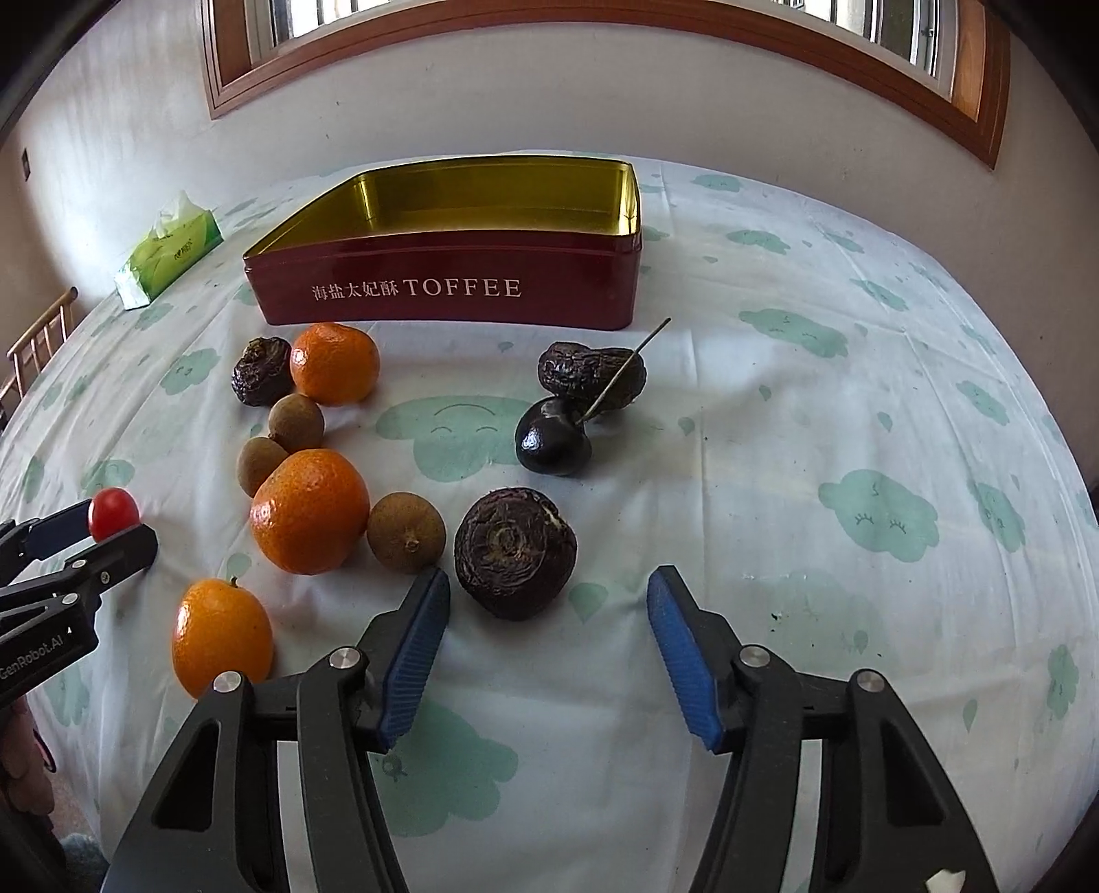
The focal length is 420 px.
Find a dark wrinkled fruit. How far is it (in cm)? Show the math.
Pixel: (513, 544)
Edge pixels: (470, 507), (557, 594)
Span in the image = √((557 − 470)² + (594 − 507)²) = 123 px
True span ≈ 3.4 cm
Distance from the camera = focal length × true span / span in the image = 420 × 3.4 / 123 = 11.6 cm
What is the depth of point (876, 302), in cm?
24.7
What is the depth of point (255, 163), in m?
0.57
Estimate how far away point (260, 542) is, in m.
0.11
